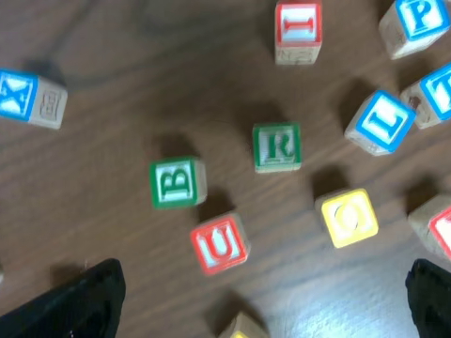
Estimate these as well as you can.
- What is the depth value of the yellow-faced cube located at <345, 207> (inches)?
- Its depth is about 7.6in.
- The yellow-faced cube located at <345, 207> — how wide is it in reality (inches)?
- About 1.2in, judging by the image.
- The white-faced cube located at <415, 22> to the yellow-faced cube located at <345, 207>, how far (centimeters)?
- I'd say 12.8cm.
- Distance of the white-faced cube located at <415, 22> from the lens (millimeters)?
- It's about 195mm away.
